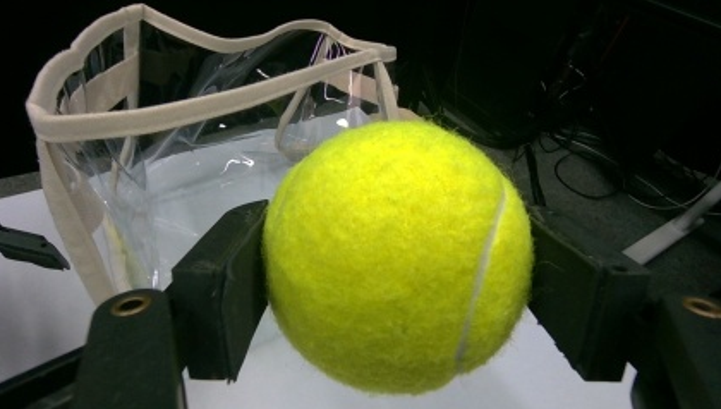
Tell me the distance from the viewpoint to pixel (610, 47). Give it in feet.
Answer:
5.2 feet
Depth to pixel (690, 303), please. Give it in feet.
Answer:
0.2 feet
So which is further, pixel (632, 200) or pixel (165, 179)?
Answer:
pixel (632, 200)
